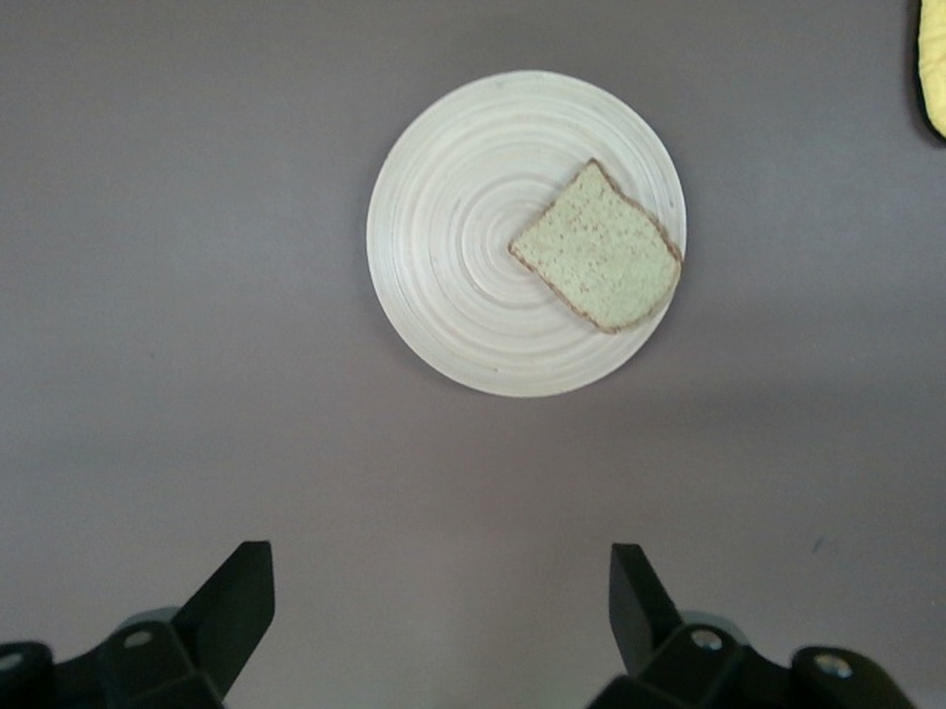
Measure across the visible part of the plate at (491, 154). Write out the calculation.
Real size ≈ 30.5 cm
Opposite edges: (476, 389), (572, 79)
Size in pixels = √((572 - 476)² + (389 - 79)²) = 325 px
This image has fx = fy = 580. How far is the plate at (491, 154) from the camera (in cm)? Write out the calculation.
Distance from the camera = focal length × real size / size in pixels = 580 × 30.5 / 325 = 54.4 cm
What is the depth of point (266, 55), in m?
0.568
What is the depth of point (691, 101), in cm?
55.0
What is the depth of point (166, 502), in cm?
65.3
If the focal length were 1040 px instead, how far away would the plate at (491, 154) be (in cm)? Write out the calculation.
Distance from the camera = focal length × real size / size in pixels = 1040 × 30.5 / 325 = 97.6 cm
